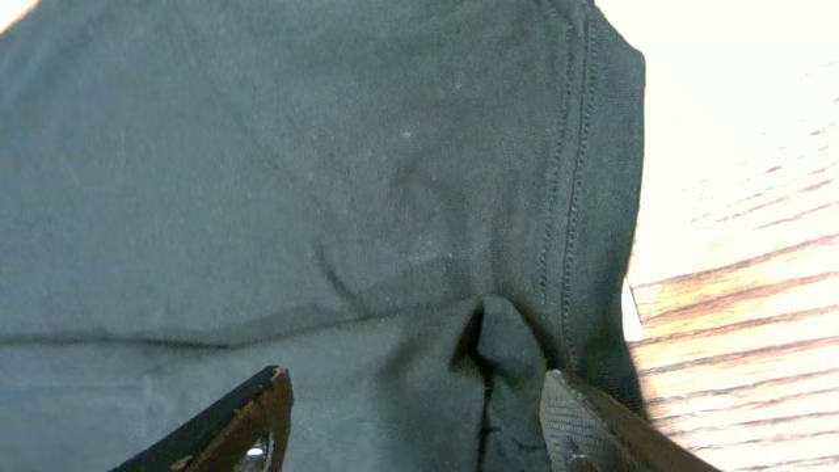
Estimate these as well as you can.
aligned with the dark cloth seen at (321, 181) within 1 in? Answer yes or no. No.
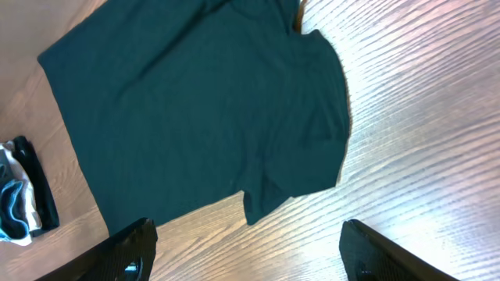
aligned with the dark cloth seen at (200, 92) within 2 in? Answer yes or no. No.
